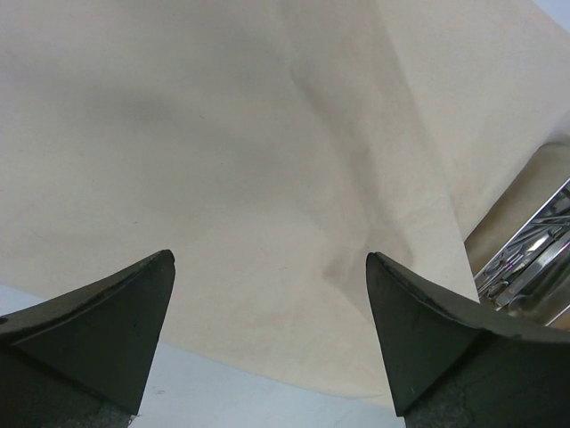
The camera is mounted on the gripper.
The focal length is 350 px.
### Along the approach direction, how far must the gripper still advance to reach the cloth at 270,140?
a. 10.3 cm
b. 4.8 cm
a

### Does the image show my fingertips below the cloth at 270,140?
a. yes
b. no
a

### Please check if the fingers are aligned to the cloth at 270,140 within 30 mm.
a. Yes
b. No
a

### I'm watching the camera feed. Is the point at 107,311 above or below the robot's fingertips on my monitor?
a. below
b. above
a

